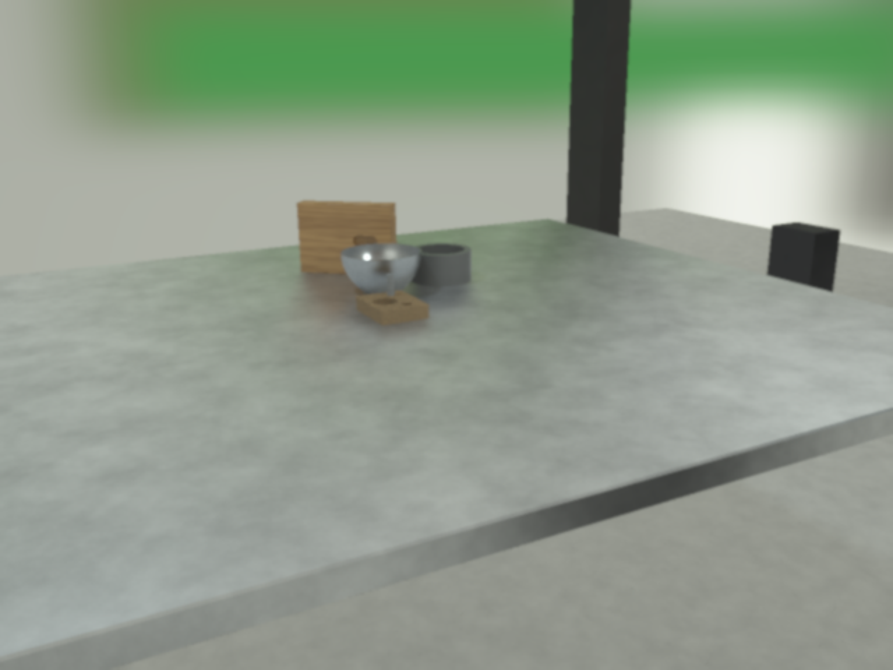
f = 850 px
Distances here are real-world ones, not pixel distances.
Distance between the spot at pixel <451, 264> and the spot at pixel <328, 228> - 22.0 cm
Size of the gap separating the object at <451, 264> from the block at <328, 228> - 3.3 cm
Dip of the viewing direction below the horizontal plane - 17°
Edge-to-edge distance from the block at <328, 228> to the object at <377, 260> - 3.3 cm
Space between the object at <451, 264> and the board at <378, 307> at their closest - 10.5 cm
